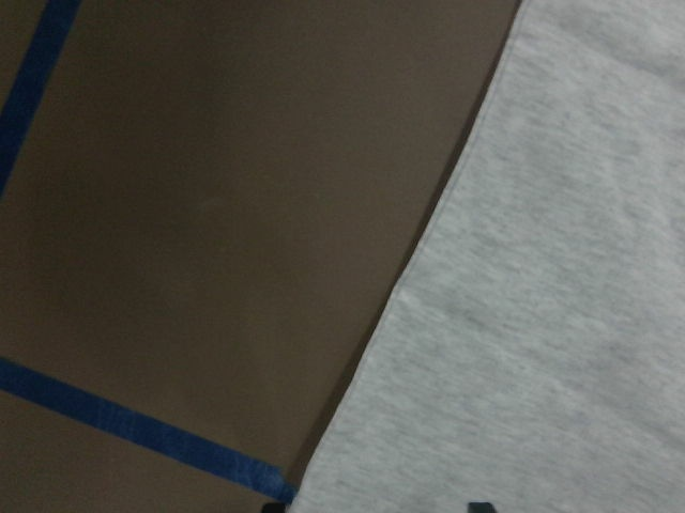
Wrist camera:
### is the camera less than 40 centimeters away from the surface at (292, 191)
Yes

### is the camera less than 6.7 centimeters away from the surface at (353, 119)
No

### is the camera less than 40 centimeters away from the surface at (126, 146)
Yes

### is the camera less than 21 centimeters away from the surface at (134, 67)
Yes

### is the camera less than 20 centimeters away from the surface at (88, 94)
Yes

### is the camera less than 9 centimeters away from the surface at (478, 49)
No

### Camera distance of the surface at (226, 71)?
Around 16.2 centimeters

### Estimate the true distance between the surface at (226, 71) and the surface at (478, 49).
Around 8.4 centimeters

